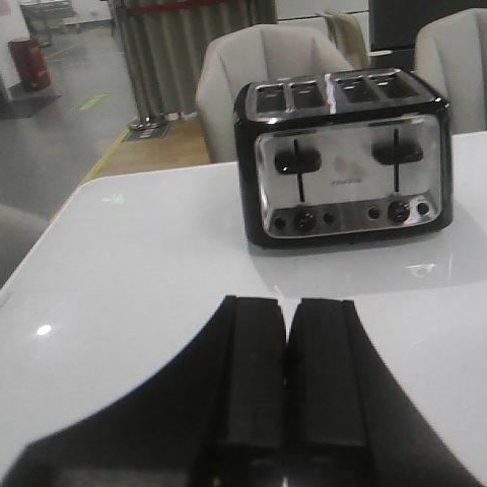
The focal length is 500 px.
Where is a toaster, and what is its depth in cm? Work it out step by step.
Position in the image: (344, 152)
Edges: (238, 167), (449, 146)
Apparent size = √((449 - 238)² + (167 - 146)²) = 212 px
Real size ≈ 24.5 cm
Depth = focal length × real size / apparent size = 500 × 24.5 / 212 = 57.8 cm
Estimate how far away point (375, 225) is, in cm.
60.6
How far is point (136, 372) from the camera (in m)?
0.471
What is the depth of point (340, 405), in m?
0.079
